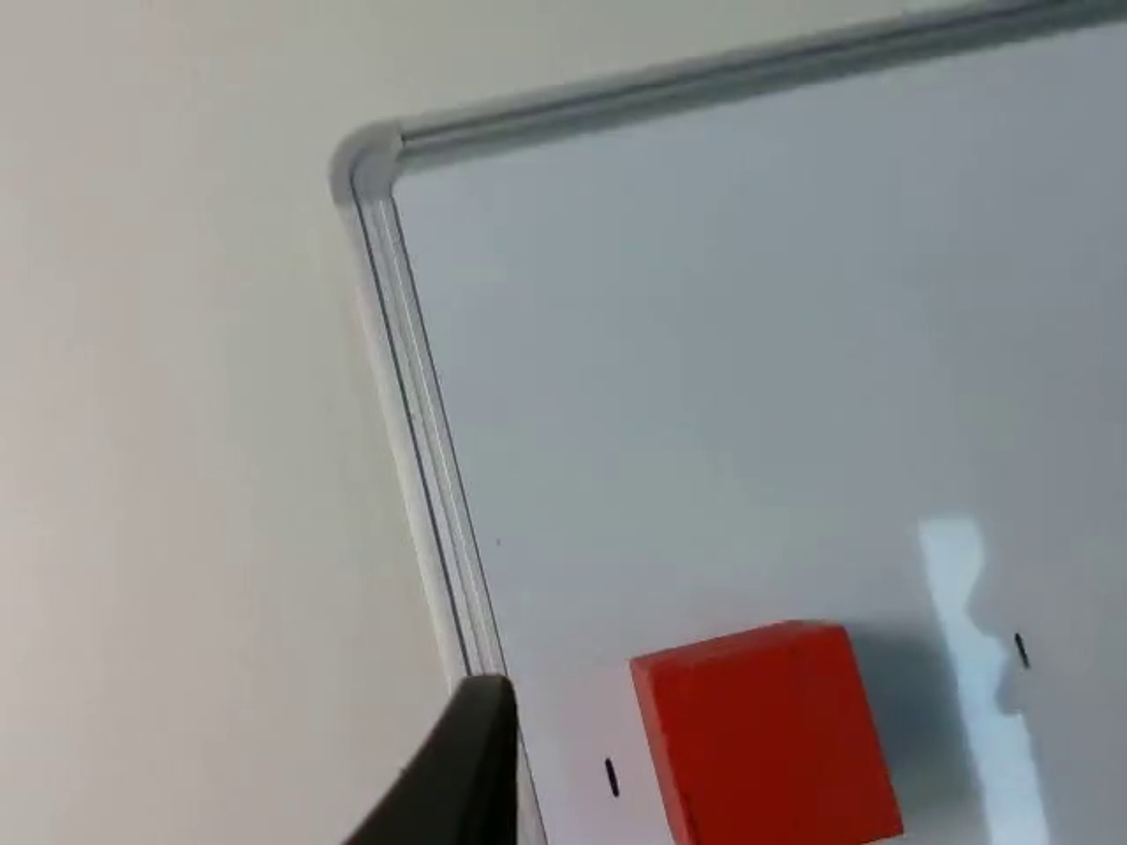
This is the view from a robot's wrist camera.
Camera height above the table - 319 millimetres.
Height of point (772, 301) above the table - 0 millimetres.
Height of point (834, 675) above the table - 54 millimetres.
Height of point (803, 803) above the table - 54 millimetres.
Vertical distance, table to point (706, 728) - 54 millimetres.
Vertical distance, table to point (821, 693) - 54 millimetres.
